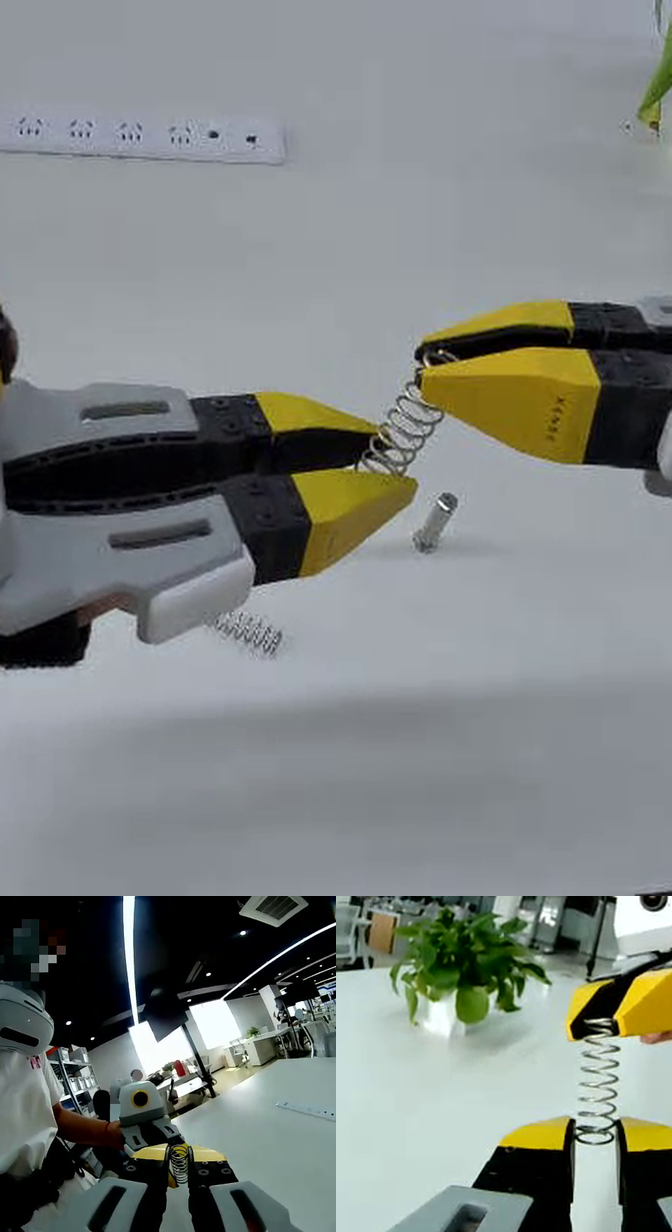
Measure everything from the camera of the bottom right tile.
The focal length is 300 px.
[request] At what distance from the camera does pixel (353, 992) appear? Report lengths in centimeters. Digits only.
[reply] 83.6
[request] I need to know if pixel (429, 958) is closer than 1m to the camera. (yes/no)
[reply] yes
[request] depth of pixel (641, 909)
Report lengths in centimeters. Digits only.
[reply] 18.1
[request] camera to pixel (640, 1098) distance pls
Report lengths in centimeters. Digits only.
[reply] 56.9
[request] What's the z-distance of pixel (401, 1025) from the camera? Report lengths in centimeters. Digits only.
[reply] 71.2
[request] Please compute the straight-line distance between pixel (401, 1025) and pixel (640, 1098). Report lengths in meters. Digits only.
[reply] 0.571
